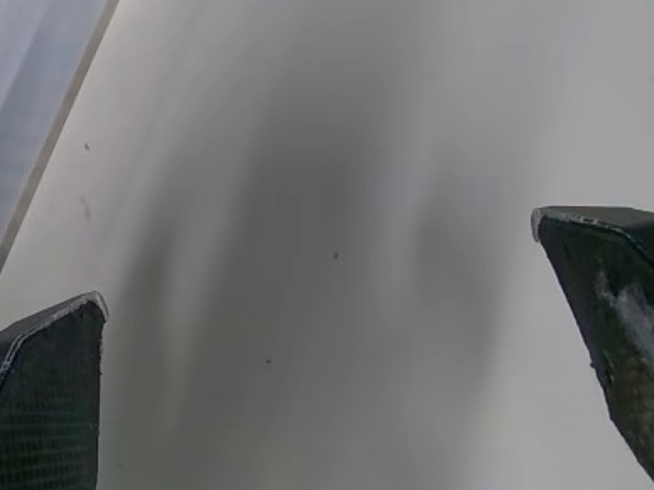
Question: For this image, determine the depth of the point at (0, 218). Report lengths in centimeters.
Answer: 18.2 centimeters

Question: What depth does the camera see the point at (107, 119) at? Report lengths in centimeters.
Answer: 19.9 centimeters

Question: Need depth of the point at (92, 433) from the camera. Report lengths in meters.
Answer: 0.089 meters

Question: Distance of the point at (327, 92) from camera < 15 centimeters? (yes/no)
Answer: no

